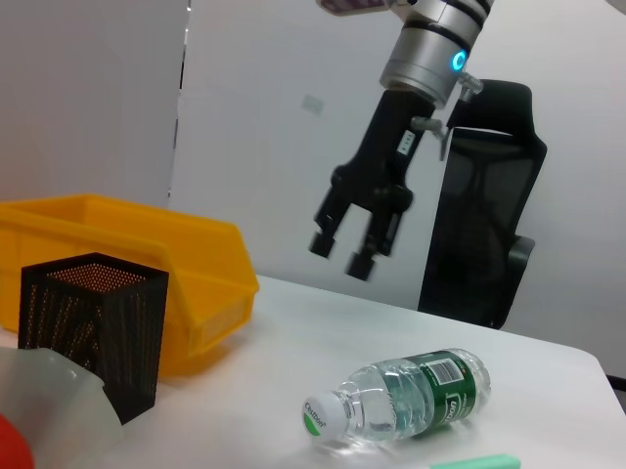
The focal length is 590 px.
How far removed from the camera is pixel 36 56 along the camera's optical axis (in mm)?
610

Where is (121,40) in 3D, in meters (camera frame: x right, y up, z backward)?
(-0.224, 0.239, -0.731)

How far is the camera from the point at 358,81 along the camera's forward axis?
0.841 metres

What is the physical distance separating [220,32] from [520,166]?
160.7 cm

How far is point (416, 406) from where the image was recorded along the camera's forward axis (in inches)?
17.87

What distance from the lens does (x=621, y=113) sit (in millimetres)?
2251

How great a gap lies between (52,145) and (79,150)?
4.6 centimetres

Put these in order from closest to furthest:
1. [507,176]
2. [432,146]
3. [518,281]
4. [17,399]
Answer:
1. [17,399]
2. [432,146]
3. [518,281]
4. [507,176]

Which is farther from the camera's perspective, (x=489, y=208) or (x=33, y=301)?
(x=489, y=208)

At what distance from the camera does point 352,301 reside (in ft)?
2.711

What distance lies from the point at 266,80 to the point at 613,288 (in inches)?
80.45

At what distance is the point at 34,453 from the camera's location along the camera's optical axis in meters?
0.365

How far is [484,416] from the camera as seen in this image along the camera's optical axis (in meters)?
0.537

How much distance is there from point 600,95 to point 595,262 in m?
0.647

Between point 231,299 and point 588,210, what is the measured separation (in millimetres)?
2128

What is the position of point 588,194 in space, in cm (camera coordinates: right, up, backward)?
(108.8, 16.2, -232.3)

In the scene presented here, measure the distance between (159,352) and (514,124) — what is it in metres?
2.012

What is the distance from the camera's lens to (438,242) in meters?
2.266

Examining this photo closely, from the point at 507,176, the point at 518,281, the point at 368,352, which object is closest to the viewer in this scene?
the point at 368,352

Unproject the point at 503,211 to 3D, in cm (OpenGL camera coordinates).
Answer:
(72.2, 9.3, -219.6)

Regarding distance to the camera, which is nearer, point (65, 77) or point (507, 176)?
point (65, 77)

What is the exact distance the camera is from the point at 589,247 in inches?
93.32

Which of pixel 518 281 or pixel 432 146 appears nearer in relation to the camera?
pixel 432 146
